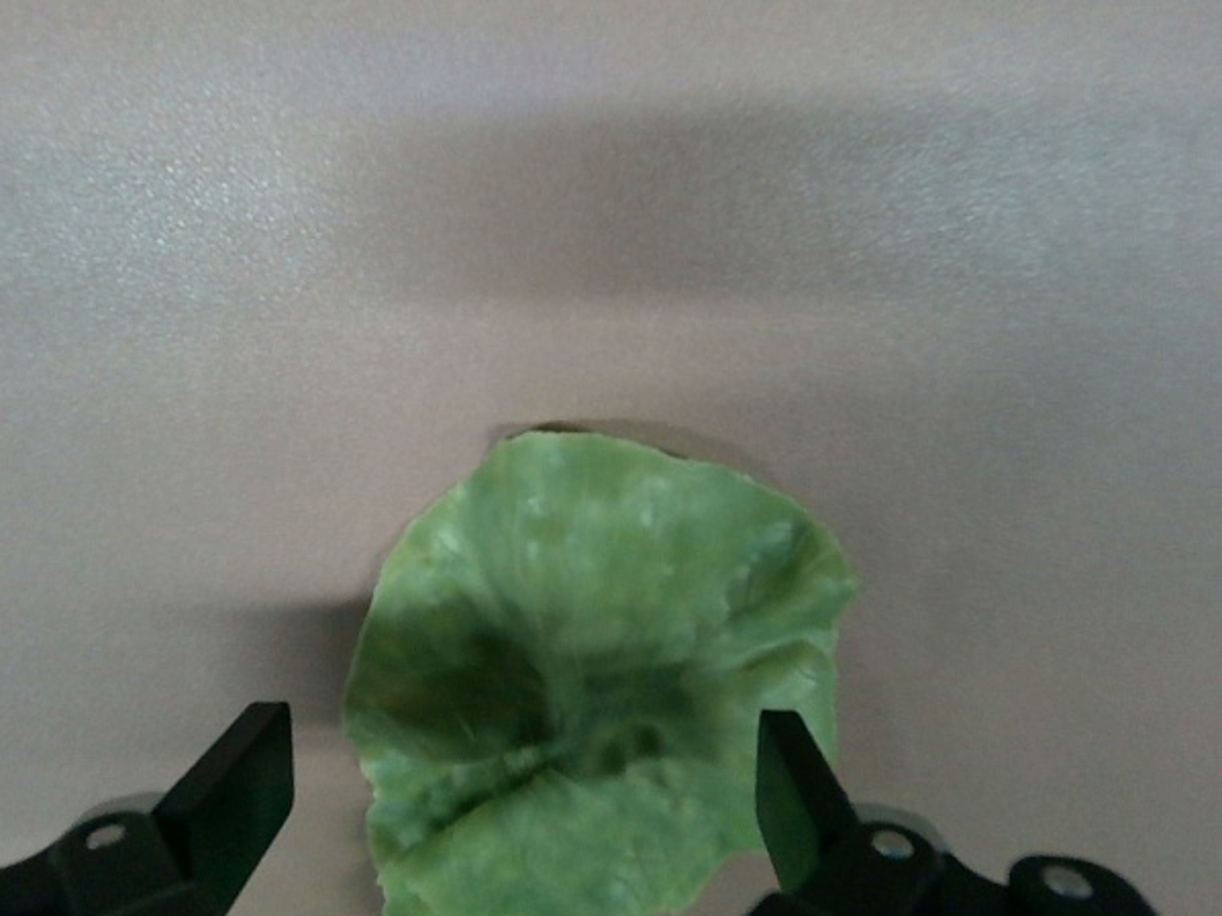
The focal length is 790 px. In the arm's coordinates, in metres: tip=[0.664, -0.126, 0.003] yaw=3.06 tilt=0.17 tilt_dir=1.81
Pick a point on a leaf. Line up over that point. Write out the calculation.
Leaf: pixel (600, 686)
Where the gripper would land: (525, 748)
Gap right in the picture ≈ 0.015 m
Gap up in the picture ≈ 0.015 m
Picture right, in the arm's axes = (cos(yaw), sin(yaw)) = (cos(3.06), sin(3.06)) = (-0.997, 0.082)
Picture up, in the arm's axes = (-sin(yaw), cos(yaw)) = (-0.082, -0.997)
Move = gap right · picture right + gap up · picture up = 0.015 · (-0.997, 0.082) + 0.015 · (-0.082, -0.997) = (-0.016, -0.014) m
Target = tip + move = (0.664, -0.126) + (-0.016, -0.014) = (0.648, -0.140) m
Length of the move = √((-0.016)² + (-0.014)²) = 0.021 m
Lined up before the move (within 0.02 m)? 0.021 ≥ 0.02, so no
